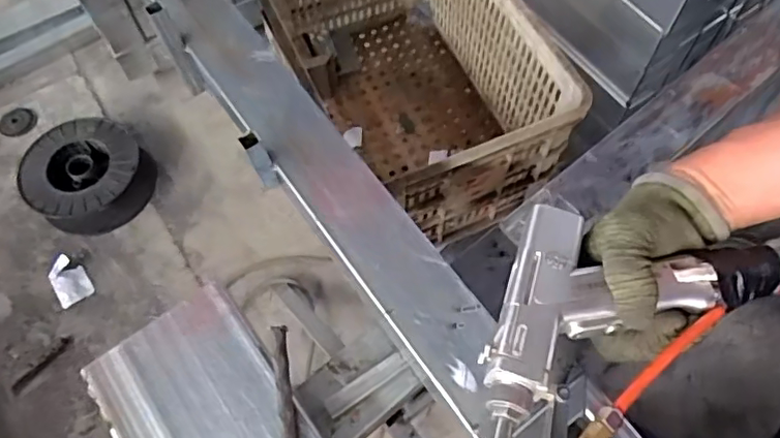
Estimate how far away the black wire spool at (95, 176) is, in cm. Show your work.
Endpoints: (16, 176), (157, 176)
Physical span ≈ 33.0 cm
Apparent span = 157 − 16 = 141 px
Focal length ≈ 580 px
Depth = focal length × physical span / apparent span = 580 × 33.0 / 141 = 135.7 cm
